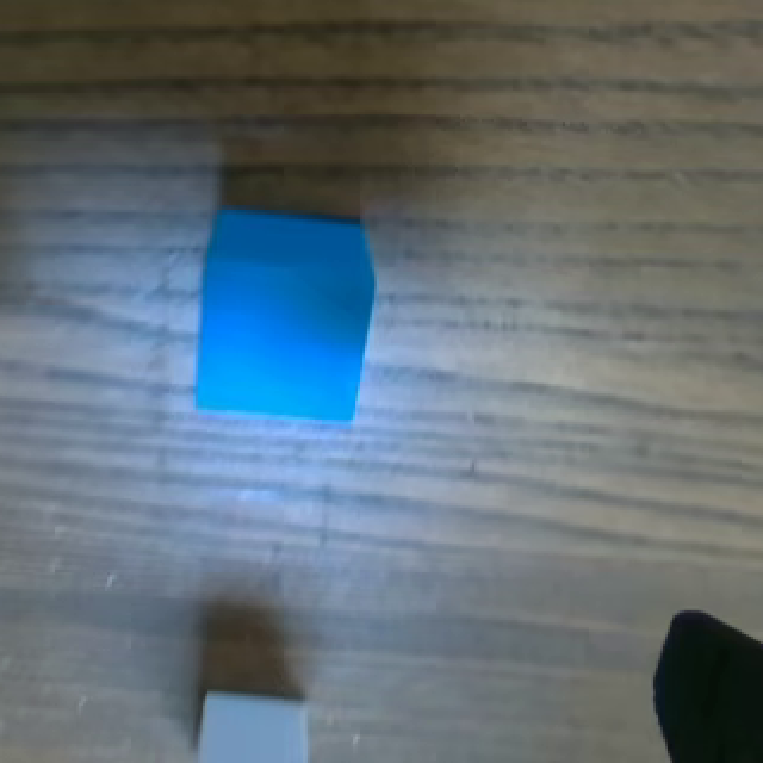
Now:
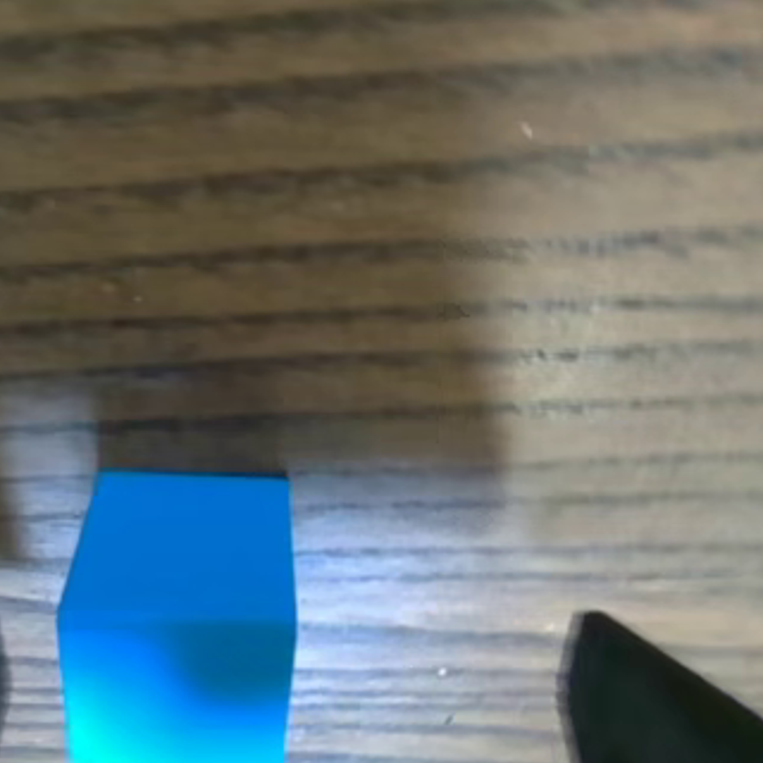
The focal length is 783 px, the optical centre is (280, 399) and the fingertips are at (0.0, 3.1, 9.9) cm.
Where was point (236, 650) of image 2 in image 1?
[329, 300]
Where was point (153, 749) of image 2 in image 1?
[261, 392]
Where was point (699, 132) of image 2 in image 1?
out of view
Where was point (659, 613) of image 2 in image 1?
[645, 374]
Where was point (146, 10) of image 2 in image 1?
out of view
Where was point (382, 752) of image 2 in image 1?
[418, 495]
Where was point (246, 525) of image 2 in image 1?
[335, 241]
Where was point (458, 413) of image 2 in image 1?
[497, 175]
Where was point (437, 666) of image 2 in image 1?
[467, 412]
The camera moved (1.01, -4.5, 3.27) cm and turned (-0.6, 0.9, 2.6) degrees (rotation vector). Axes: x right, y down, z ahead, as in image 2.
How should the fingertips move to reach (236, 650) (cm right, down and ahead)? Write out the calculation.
In image 1: (329, 300)
Lens distortion: small
Corrected for the turn = (329, 300) rotated by (0.6, -0.9, -2.6) degrees = (312, 290)
Parallax in y = 290 - 650 = -360 px
Pixels from centre = 290 - 399 = -109 px
Depth = (focal length × move down - pixels from centre × move ahead) / parallax = (783 × (-4.5) - (-109) × 3.27) / (-360) = (-3523.5 - (-356.43)) / (-360) = -3167.07 / (-360) = 8.8 cm
Right of the camera = (x - centre x) × depth / focal length = (236 - 280) × 8.8 / 783 = -0.5 cm
Down from the camera = (y - centre y) × depth / focal length = (650 - 399) × 8.8 / 783 = 2.8 cm
From the fingertips = (right, down, depth) - fingertips = (-0.5, 2.8, 8.8) - (0.0, 3.1, 9.9) = (-0.5, -0.3, -1.1) cm
Is that point where the fingertips would close? yes
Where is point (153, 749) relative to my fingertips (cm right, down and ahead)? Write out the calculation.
In image 1: (261, 392)
Lens distortion: small
Corrected for the turn = (261, 392) rotated by (0.6, -0.9, -2.6) degrees = (248, 385)
Parallax in y = 385 - 749 = -364 px
Pixels from centre = 385 - 399 = -14 px
Depth = (focal length × move down - pixels from centre × move ahead) / parallax = (783 × (-4.5) - (-14) × 3.27) / (-364) = (-3523.5 - (-45.78)) / (-364) = -3477.72 / (-364) = 9.6 cm
Right of the camera = (x - centre x) × depth / focal length = (153 - 280) × 9.6 / 783 = -1.6 cm
Down from the camera = (y - centre y) × depth / focal length = (749 - 399) × 9.6 / 783 = 4.3 cm
From the fingertips = (right, down, depth) - fingertips = (-1.6, 4.3, 9.6) - (0.0, 3.1, 9.9) = (-1.6, 1.2, -0.3) cm
Is that point where the fingertips would close? yes
